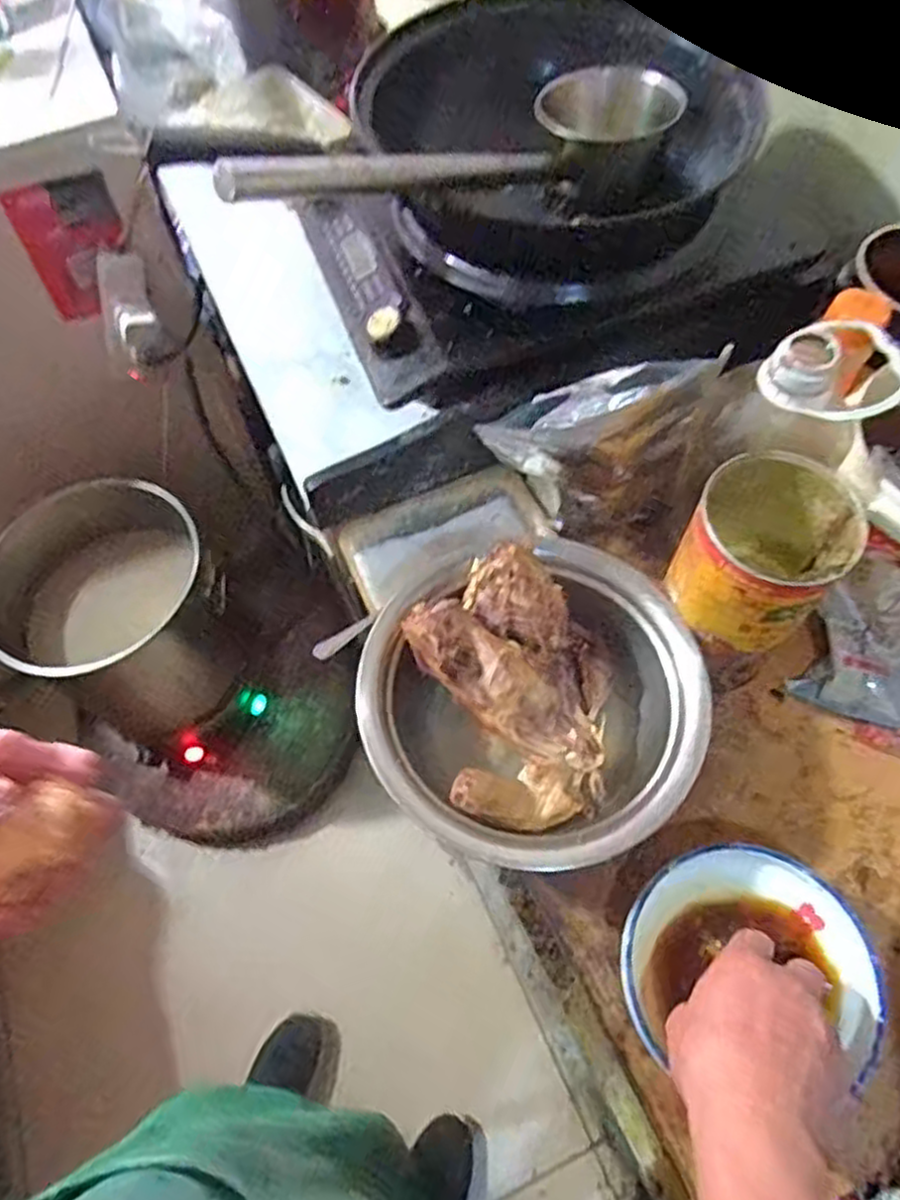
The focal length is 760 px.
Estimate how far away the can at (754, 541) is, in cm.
52.6
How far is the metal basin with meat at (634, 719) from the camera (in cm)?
56.5
